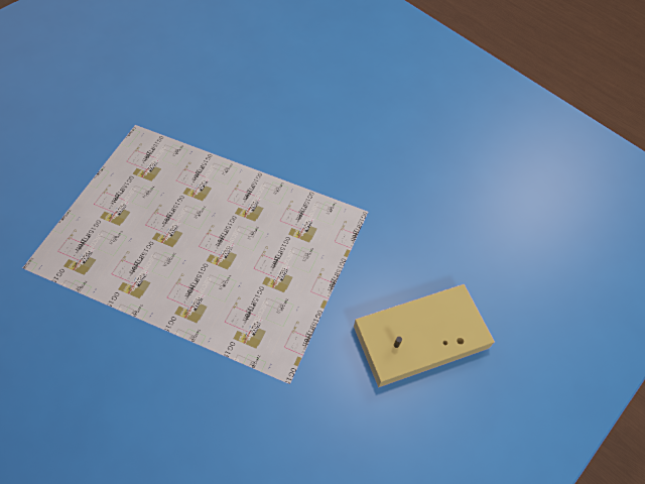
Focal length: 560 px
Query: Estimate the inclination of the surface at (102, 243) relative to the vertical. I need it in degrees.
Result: 90
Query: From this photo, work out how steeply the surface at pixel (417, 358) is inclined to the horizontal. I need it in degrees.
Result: 0
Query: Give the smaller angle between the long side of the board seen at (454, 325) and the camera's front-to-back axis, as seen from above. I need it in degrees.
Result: 66
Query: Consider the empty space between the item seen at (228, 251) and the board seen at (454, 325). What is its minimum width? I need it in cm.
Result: 3.4
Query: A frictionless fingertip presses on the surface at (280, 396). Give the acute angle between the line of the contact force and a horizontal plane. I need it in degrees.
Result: 90
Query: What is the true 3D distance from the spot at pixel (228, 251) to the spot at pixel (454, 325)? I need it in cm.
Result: 24.1
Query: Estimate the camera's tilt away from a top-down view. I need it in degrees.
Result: 30
